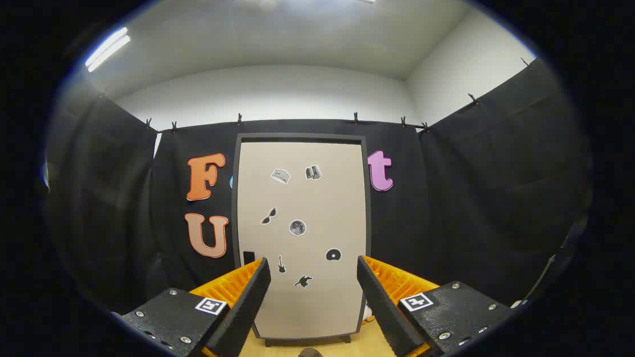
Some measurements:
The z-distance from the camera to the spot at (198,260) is 80.9cm.
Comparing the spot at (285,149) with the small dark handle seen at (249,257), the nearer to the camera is the small dark handle seen at (249,257).
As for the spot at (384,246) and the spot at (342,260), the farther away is the spot at (384,246).
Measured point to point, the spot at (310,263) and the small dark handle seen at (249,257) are 17.2cm apart.
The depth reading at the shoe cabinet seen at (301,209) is 49.6cm.
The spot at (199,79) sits 129.9cm from the camera.
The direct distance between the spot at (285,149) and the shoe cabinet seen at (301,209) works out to 20.3cm.
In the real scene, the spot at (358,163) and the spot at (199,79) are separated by 183.5cm, point to point.
